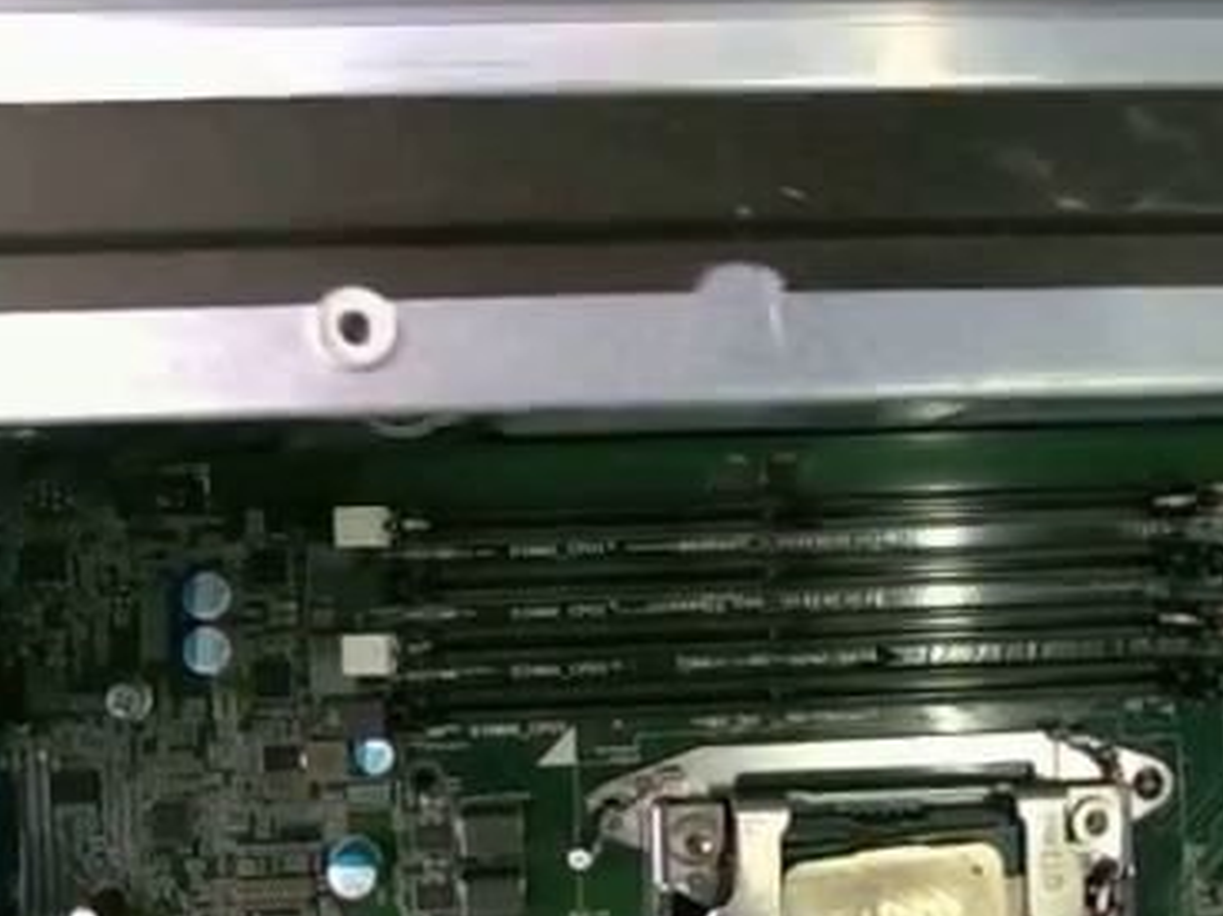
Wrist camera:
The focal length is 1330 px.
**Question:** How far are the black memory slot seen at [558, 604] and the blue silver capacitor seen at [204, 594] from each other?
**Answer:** about 5.9 centimeters

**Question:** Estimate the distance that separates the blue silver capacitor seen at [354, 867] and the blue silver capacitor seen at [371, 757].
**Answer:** about 1.8 centimeters

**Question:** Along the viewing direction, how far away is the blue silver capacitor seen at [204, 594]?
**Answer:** about 21.5 centimeters

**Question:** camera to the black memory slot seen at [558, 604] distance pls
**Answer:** about 22.5 centimeters

